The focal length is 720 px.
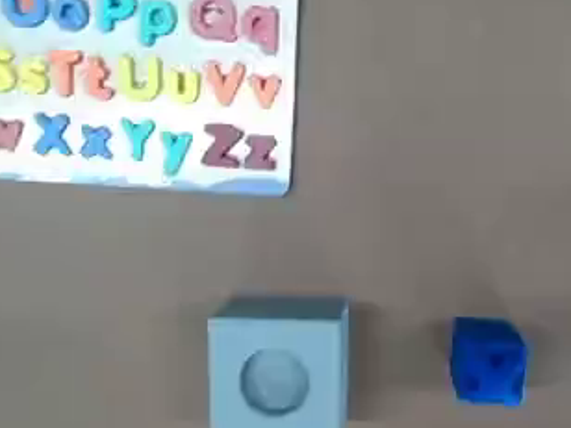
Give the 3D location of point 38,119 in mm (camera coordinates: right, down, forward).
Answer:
(-184, -69, 581)

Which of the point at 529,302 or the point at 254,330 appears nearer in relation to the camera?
the point at 254,330

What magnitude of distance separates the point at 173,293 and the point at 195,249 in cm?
4.0

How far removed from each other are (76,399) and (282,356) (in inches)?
7.96

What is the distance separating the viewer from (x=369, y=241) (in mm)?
553

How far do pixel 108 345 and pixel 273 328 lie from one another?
17.0 centimetres

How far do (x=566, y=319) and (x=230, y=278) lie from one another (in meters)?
0.265

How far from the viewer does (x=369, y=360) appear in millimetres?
562

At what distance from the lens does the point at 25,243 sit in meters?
0.595

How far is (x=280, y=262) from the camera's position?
0.566 metres

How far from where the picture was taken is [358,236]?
1.819ft

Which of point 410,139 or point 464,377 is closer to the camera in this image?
point 464,377

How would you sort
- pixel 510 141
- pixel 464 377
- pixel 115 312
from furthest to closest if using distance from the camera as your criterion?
pixel 115 312 > pixel 510 141 > pixel 464 377

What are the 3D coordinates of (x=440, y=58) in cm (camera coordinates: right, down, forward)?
(11.5, -11.5, 53.3)

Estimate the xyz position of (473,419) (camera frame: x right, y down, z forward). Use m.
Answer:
(0.151, 0.165, 0.553)

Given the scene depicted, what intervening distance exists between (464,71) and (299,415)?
0.911 feet

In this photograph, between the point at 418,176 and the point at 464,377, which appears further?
the point at 418,176

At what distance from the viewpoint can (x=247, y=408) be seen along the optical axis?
0.498 meters

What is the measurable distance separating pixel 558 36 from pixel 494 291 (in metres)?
0.197

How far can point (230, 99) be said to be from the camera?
55.3 cm

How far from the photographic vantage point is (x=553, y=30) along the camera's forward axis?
51.9cm

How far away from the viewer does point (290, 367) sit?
1.642 feet

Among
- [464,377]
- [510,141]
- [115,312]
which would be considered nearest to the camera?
[464,377]
